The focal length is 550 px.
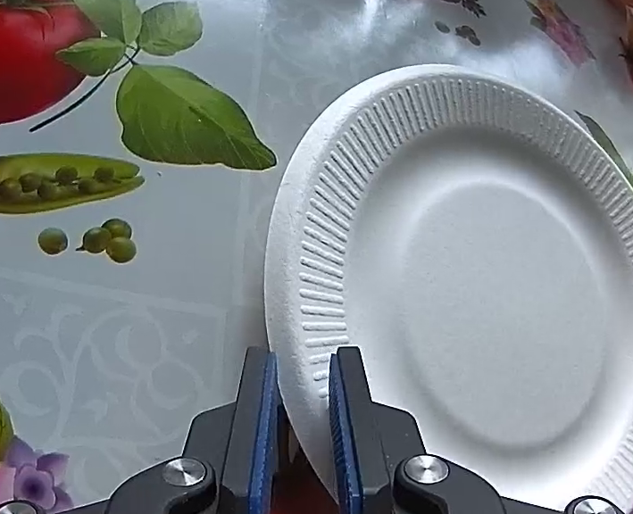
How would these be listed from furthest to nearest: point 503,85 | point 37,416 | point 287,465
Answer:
point 503,85
point 287,465
point 37,416

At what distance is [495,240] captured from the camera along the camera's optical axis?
17.7 centimetres

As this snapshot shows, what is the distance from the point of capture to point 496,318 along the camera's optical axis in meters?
0.17

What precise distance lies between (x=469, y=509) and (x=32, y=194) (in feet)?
0.41

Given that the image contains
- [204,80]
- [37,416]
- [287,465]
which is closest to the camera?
[37,416]

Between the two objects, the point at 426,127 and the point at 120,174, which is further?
the point at 426,127

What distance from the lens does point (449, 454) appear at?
0.15m

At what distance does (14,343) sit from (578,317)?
18.0cm

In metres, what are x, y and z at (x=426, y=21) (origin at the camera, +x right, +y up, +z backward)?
(0.050, 0.104, -0.225)

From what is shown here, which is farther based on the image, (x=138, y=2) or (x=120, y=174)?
(x=138, y=2)

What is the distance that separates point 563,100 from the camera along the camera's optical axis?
0.822ft

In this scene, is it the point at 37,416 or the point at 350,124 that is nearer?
the point at 37,416

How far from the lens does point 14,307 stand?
0.12 m

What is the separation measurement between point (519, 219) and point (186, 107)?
119 millimetres

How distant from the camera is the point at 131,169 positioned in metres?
0.14

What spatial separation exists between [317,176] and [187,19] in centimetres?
7.9

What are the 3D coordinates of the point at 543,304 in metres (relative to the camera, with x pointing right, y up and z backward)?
(0.078, -0.017, -0.178)

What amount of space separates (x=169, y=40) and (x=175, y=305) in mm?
88

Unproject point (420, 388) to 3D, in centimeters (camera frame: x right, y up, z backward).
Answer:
(2.9, -3.7, -14.9)

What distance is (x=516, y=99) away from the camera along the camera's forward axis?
0.617 ft

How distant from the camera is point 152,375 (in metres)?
0.13

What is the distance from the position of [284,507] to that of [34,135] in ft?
0.40

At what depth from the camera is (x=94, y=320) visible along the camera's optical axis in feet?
0.42
